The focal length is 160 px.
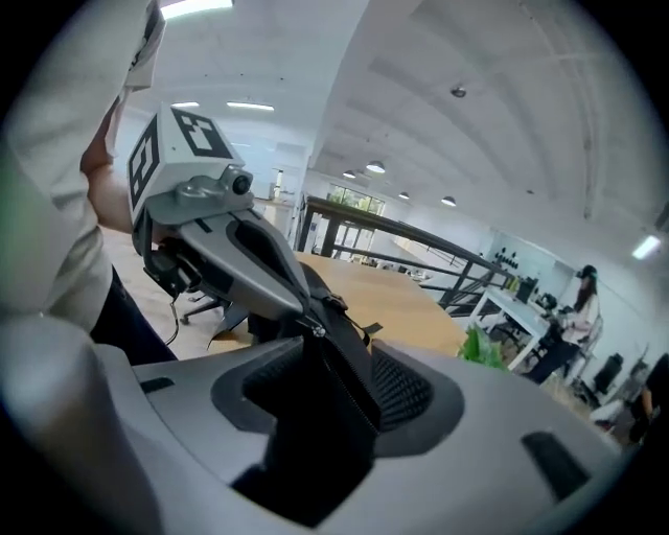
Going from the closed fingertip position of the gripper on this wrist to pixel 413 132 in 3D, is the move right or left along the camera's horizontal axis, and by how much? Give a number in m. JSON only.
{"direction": "right", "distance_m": 2.063}

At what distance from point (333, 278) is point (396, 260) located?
0.642 m

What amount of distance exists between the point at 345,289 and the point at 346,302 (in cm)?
7.5

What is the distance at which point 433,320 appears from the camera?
0.526 metres

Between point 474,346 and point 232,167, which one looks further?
point 474,346

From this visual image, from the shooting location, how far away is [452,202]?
4.535 meters

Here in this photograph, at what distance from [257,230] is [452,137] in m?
5.094

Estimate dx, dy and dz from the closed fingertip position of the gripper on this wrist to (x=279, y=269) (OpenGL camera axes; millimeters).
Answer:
(-45, 48, -32)

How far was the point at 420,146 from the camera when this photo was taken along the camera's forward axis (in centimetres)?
368.7

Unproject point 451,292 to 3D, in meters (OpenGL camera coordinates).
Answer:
(1.165, -0.294, -1.378)

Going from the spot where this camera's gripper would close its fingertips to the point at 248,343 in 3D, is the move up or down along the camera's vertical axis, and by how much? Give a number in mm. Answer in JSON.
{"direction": "down", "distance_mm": 101}

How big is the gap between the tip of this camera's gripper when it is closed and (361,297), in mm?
450

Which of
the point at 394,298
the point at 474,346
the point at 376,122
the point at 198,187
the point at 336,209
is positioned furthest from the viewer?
the point at 376,122

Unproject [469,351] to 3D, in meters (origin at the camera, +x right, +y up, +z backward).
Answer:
(0.253, -0.168, -0.221)

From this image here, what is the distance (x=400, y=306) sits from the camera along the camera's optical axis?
55.4 centimetres

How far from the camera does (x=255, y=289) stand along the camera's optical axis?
113 millimetres

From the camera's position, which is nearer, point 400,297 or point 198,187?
point 198,187

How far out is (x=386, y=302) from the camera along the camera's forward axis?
0.555 metres

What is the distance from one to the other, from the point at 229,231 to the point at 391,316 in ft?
1.641

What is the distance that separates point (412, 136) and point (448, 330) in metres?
5.024

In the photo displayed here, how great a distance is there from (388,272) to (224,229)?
2.768 ft

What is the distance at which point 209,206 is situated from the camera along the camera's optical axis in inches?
4.42

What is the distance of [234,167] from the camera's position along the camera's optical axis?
0.123 m

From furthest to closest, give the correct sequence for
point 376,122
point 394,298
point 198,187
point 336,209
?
1. point 376,122
2. point 336,209
3. point 394,298
4. point 198,187

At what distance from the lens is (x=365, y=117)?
3.150m

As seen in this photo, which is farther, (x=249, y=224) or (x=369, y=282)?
(x=369, y=282)

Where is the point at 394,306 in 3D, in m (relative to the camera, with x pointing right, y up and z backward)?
(0.214, -0.159, -0.545)
